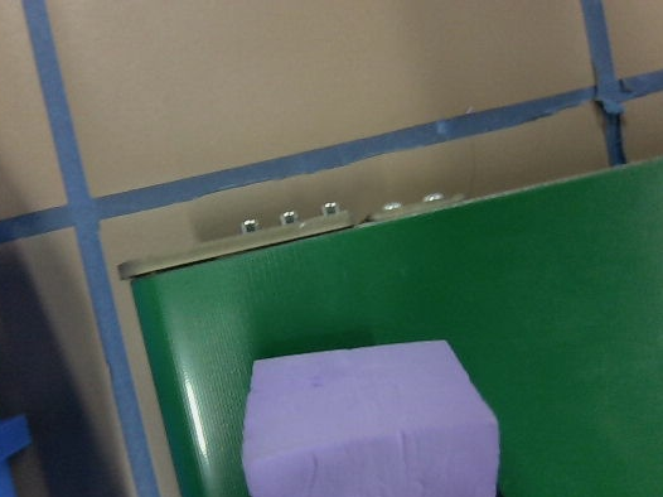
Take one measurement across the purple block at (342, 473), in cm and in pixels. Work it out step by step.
Real span ≈ 5.8 cm
Edge pixels: (246, 473), (495, 473)
Span in the image = 495 - 246 = 249 px
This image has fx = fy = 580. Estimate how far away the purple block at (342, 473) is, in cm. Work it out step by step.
Depth = focal length × real span / span in the image = 580 × 5.8 / 249 = 13.5 cm
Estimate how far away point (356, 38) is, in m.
0.258
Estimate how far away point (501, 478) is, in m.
0.198
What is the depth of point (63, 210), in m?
0.259
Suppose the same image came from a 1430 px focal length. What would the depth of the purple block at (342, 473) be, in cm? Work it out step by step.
Depth = focal length × real span / span in the image = 1430 × 5.8 / 249 = 33.3 cm
